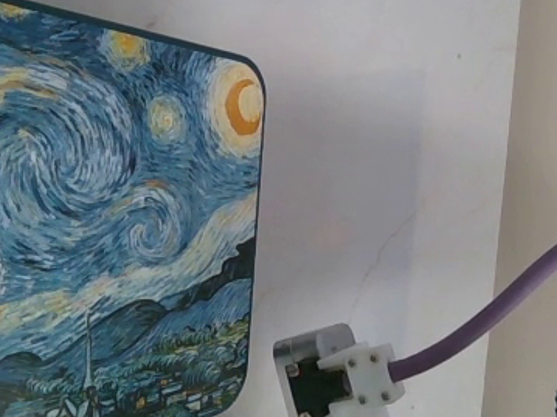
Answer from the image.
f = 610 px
Prompt: What distance separates the box seen at x=3, y=216 from the camera? (Unit: inches) Round it.
Response: 6

Prompt: What is the Euclidean distance between the point at x=10, y=146 and the point at x=179, y=31? (Unit: inches) Round it.
Response: 6

Prompt: I want to know how far the point at x=10, y=146 is from the camera. (Unit: inches) Round it.
Response: 6

